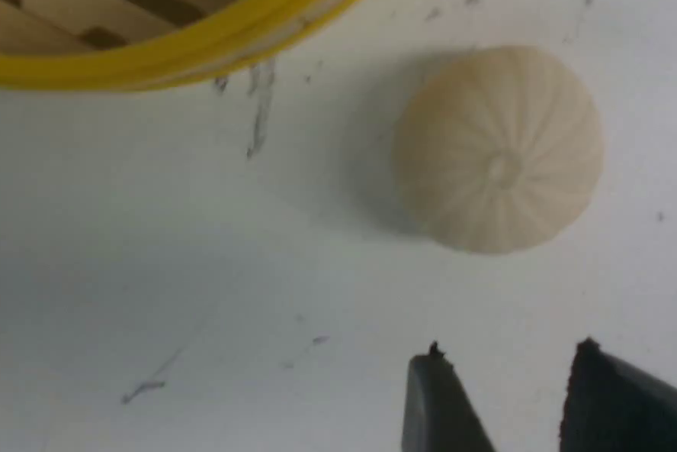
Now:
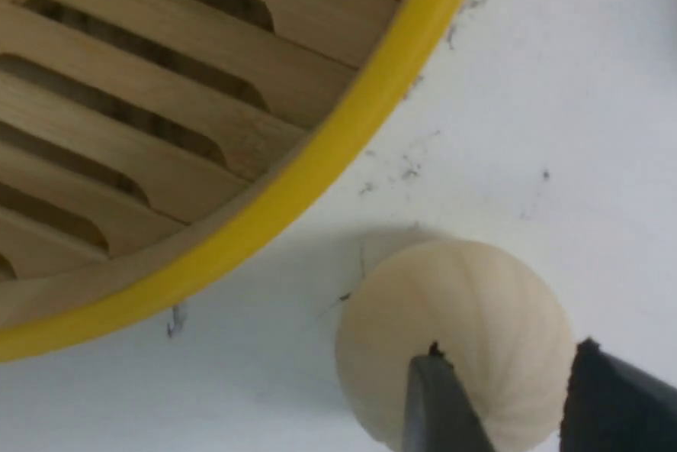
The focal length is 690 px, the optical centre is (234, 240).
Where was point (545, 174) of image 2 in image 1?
[588, 0]
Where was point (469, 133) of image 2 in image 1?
out of view
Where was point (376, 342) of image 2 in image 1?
[432, 114]
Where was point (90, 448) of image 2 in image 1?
[172, 260]
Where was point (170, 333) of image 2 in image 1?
[249, 153]
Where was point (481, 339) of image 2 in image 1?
[523, 103]
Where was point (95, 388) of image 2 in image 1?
[181, 203]
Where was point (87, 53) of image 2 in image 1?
out of view
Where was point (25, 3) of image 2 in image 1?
out of view
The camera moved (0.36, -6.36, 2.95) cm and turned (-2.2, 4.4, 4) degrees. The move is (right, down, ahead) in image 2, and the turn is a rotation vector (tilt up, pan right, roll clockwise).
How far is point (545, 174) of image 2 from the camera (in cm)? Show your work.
Match in image 1: (588, 0)
Lens distortion: small
Corrected for the turn = (588, 0) rotated by (2.2, -4.4, -4) degrees = (510, -43)
Shift in y = -43 − 174 = -217 px
Pixels from centre = -43 − 240 = -283 px
Depth = (focal length × move down − pixels from centre × move ahead) / shift = (690 × (-6.36) − (-283) × 2.95) / (-217) = (-4388.4 − (-834.85)) / (-217) = -3553.55 / (-217) = 16.4 cm
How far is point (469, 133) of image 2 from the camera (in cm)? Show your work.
Match in image 1: out of view, so can't triangulate
Depth by eye ≈ 16.5 cm
